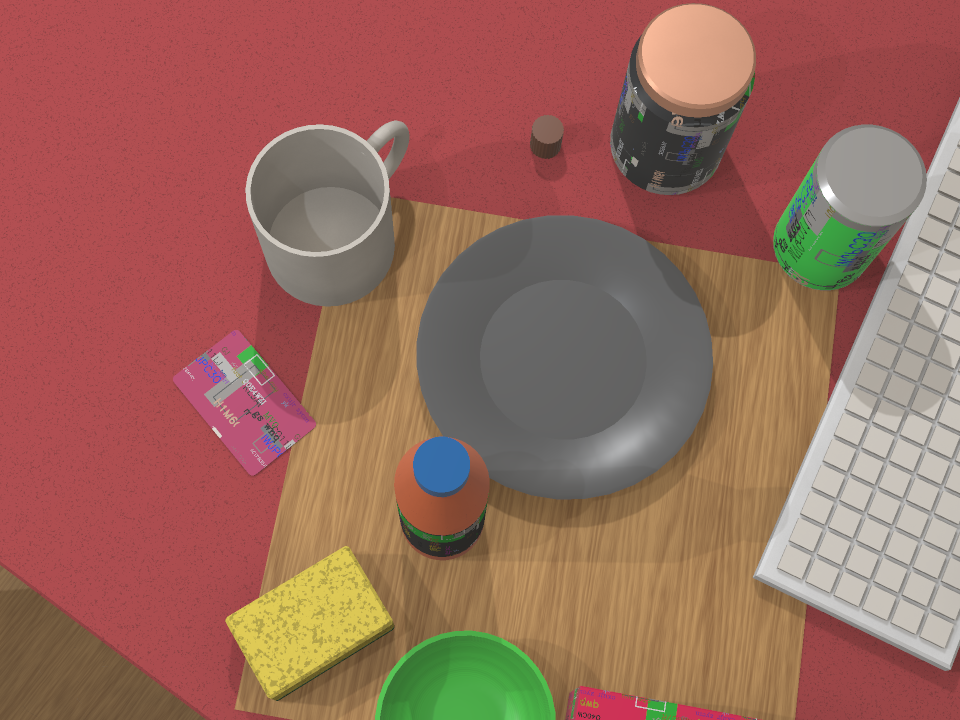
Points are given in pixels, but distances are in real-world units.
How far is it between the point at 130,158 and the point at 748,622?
1.687ft

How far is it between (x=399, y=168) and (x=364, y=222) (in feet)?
0.158

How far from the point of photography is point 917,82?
0.969 m

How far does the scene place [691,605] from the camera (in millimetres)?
858

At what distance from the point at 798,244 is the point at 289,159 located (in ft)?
1.085

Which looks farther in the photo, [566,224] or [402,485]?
[566,224]

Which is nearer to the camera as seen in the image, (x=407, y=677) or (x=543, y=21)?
(x=407, y=677)

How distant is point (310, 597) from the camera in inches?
32.34

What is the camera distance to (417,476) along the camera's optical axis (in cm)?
71.4

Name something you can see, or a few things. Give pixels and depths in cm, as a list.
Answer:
- plate (565,356): 89.9 cm
- bottle (442,497): 73.0 cm

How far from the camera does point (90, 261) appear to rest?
3.003ft

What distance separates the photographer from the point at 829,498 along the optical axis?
0.866 meters

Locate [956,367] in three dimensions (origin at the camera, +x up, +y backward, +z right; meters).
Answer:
(-0.005, -0.893, 0.311)

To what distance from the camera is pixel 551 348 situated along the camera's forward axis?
900 mm

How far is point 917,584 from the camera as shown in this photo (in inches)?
33.40

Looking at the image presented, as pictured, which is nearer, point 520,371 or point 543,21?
point 520,371

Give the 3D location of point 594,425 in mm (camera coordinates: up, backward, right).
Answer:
(-42, -886, 74)

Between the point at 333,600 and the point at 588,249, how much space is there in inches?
11.26
